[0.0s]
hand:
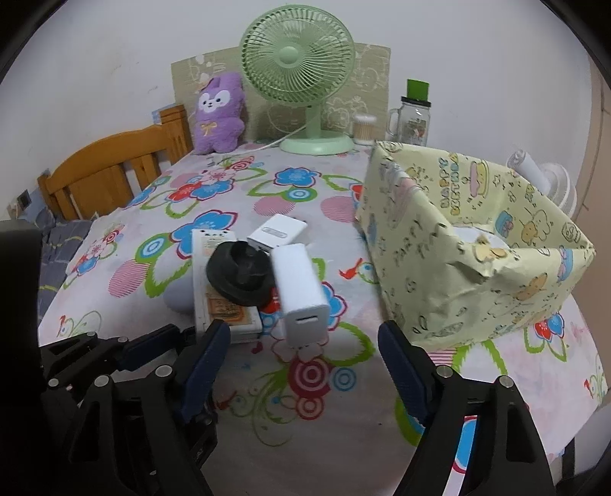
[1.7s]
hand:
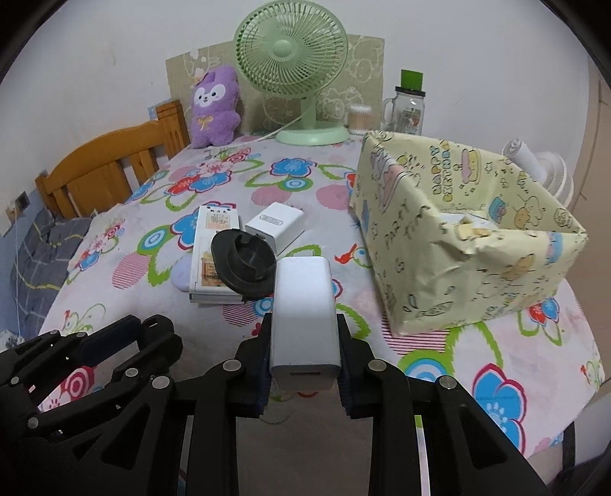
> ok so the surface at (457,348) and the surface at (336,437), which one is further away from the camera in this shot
The surface at (457,348).
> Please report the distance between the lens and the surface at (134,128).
0.496 m.
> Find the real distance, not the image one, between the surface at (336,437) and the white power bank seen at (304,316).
0.085 m.
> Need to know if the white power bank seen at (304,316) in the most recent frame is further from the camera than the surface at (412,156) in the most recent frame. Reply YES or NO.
NO.
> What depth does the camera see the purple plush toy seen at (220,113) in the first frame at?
0.449 m.
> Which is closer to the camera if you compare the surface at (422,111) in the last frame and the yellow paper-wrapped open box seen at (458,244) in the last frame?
The yellow paper-wrapped open box seen at (458,244) in the last frame.
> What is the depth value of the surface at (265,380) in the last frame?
0.077 m.
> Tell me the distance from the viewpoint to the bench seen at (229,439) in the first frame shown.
0.106 m.
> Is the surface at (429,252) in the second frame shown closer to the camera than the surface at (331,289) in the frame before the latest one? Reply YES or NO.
YES.
